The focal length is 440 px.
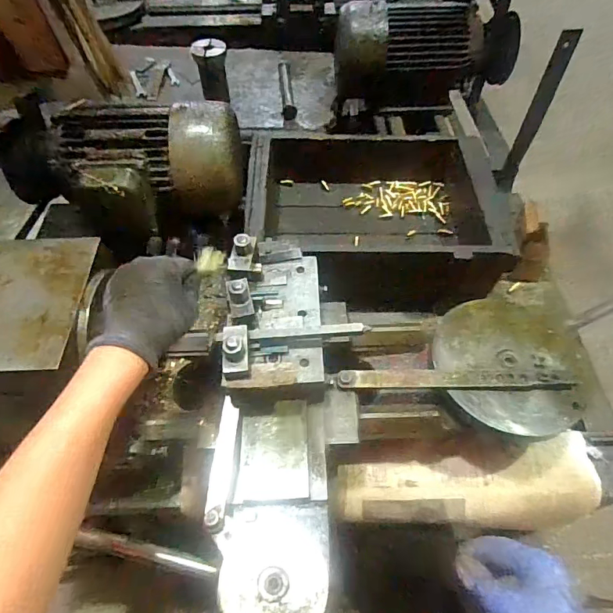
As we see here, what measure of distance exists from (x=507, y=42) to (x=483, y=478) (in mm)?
796

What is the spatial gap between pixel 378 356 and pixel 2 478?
44.1cm

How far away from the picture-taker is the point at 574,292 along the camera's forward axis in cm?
193.0

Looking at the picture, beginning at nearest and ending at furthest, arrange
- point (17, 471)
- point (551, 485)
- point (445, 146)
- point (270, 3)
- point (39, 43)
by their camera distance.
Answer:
point (17, 471)
point (551, 485)
point (39, 43)
point (445, 146)
point (270, 3)

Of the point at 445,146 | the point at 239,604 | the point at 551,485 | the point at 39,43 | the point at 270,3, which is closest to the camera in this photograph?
the point at 239,604

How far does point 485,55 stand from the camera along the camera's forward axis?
872 millimetres

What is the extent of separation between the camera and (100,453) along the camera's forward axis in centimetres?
32.8

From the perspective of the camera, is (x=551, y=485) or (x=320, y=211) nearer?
(x=551, y=485)

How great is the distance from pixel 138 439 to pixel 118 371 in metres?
0.203

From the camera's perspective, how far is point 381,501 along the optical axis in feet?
1.883

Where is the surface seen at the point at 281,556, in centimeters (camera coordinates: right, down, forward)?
(-2.3, 23.1, 40.8)

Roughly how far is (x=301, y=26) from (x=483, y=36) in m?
0.431

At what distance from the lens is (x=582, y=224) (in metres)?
1.884

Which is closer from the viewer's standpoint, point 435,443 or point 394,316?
point 435,443

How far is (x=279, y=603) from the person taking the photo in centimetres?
38.4

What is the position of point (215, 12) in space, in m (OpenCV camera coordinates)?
(-0.252, -0.811, 1.219)

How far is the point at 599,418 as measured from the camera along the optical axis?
652 mm

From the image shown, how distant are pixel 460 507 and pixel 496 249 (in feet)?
1.201

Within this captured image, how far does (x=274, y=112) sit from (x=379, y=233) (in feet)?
1.127

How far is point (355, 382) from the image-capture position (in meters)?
0.518

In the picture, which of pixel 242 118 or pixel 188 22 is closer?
pixel 242 118

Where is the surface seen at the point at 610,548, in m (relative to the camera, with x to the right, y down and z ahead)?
(0.843, 0.672, 1.225)

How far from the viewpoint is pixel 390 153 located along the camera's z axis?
88.3cm
